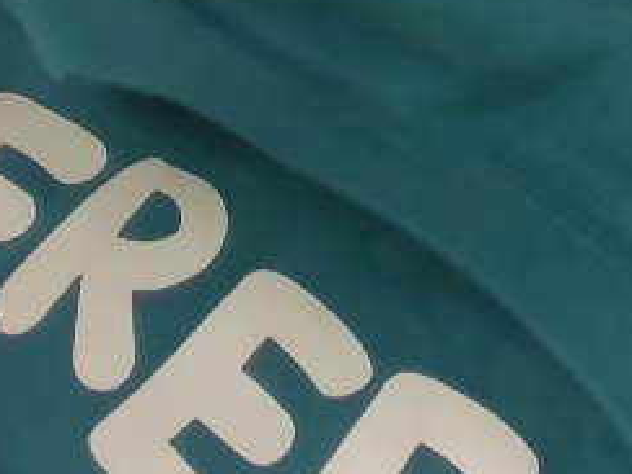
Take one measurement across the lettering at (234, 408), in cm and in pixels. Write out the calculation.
True size ~ 3.1 cm
Opposite edges: (179, 349), (279, 457)
Size in pixels = sqrt((279 - 179)**2 + (457 - 349)**2) = 147 px
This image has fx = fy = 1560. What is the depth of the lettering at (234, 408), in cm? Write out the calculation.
Distance from the camera = focal length * true size / size in pixels = 1560 * 3.1 / 147 = 32.9 cm
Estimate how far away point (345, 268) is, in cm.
32.9
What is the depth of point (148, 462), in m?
0.31
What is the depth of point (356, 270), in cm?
32.9
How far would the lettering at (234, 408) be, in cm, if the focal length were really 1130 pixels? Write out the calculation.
Distance from the camera = focal length * true size / size in pixels = 1130 * 3.1 / 147 = 23.8 cm
